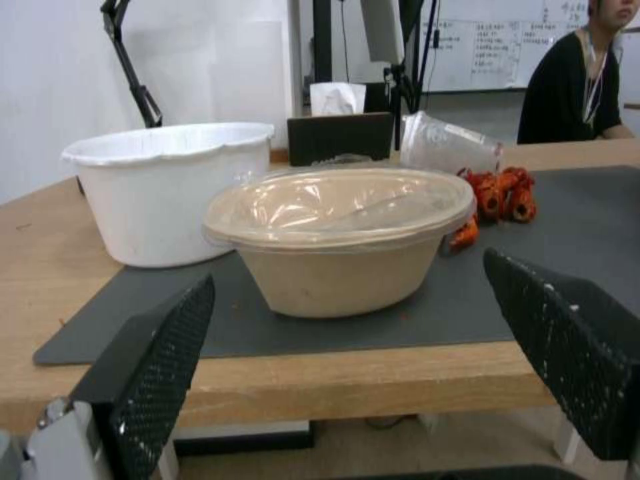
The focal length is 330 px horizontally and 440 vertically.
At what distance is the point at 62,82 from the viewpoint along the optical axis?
745 mm

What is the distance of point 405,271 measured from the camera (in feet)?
0.744

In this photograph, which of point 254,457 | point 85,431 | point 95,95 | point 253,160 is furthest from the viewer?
point 254,457

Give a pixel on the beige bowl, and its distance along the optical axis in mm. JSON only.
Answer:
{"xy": [341, 241], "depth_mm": 184}

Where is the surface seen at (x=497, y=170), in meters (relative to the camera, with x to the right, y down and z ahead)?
(0.260, -0.080, 0.470)

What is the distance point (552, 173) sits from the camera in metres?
0.576

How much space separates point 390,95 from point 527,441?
178.0cm

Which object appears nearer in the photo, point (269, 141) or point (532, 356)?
point (532, 356)

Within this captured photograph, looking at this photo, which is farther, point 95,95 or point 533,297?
point 95,95

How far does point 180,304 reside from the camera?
0.307ft

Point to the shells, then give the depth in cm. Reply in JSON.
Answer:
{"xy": [499, 197], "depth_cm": 37.7}

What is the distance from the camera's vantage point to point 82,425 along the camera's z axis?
0.201 feet

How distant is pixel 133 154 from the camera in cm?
43.1

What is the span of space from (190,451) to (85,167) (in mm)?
1016

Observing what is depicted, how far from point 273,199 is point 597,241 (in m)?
0.339

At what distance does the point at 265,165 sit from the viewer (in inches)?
14.34

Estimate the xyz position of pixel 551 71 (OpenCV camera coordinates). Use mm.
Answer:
(1188, -665, 1645)

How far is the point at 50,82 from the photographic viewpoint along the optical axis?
744 millimetres

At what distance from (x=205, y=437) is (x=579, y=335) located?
3.968 feet
